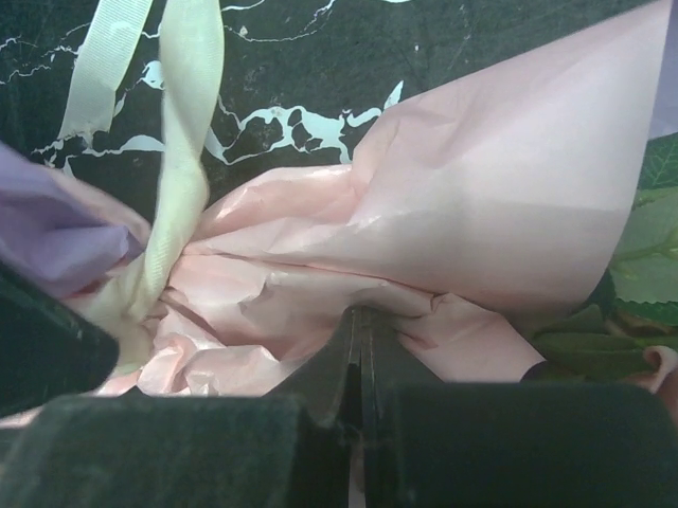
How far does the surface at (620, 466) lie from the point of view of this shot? Looks like 0.029 m.
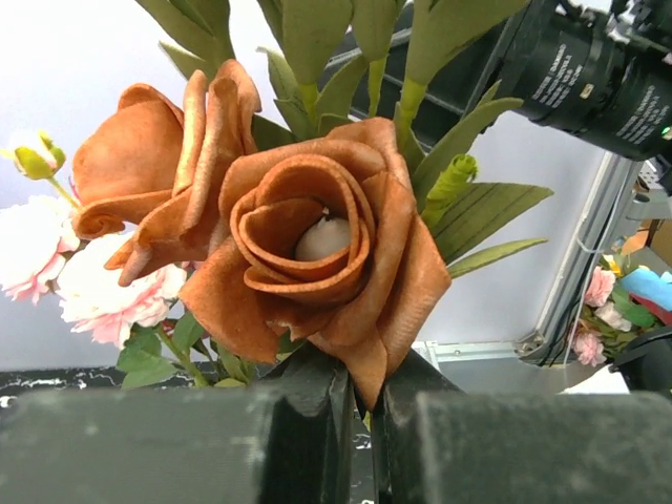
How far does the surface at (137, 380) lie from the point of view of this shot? Looks like 0.334 m.
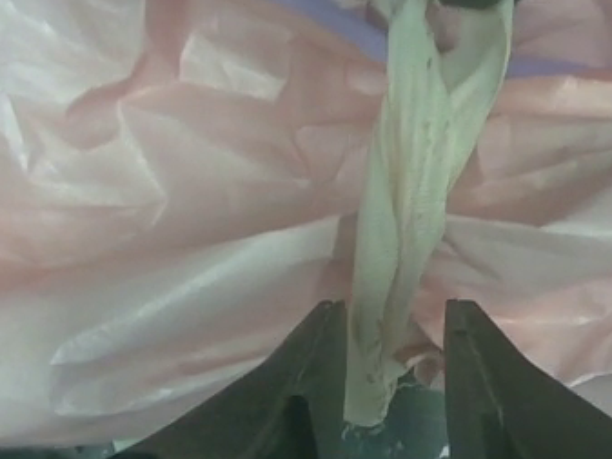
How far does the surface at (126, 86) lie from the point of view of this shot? Looks like 0.205 m.
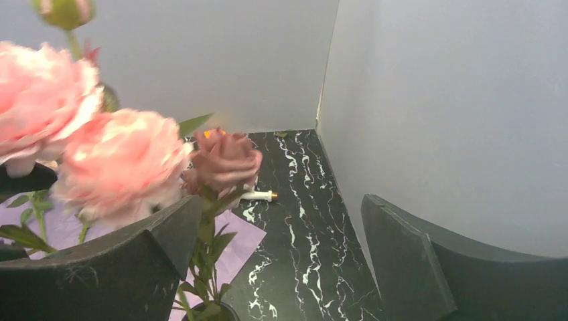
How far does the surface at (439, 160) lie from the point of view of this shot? Looks like 0.352 m.
